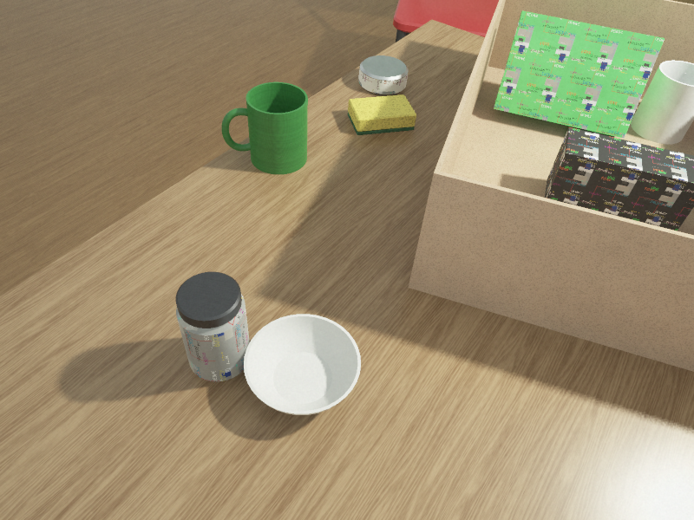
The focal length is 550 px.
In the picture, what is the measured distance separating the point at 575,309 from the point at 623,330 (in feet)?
0.18

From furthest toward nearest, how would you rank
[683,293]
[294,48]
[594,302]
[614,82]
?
1. [294,48]
2. [614,82]
3. [594,302]
4. [683,293]

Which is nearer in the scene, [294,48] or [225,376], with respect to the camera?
[225,376]

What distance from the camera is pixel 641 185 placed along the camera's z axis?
0.69 m

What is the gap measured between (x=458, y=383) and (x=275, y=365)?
0.620 feet

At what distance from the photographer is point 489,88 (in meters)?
0.98

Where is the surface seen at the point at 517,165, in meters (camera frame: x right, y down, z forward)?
(0.258, -0.144, 0.826)

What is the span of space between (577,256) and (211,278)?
0.35 metres

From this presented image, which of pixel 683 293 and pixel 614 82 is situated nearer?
pixel 683 293

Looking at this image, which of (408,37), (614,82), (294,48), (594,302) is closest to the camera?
(594,302)

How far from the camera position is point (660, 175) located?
26.62 inches

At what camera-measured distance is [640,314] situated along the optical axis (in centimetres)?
56.0

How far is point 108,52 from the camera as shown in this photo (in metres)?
2.29

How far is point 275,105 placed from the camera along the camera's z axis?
785mm

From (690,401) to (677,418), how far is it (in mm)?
29

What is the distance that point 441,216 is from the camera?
21.93 inches

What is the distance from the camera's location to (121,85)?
2.12m

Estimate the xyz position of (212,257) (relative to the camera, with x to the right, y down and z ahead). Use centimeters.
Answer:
(-16.2, -0.3, 66.0)

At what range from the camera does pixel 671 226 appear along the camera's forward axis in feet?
2.36

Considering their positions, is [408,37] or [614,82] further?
[408,37]

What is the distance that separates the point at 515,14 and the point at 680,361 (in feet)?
2.17

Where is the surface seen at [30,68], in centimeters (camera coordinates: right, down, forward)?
(-125.8, -76.4, 217.0)

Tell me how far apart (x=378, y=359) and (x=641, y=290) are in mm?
271
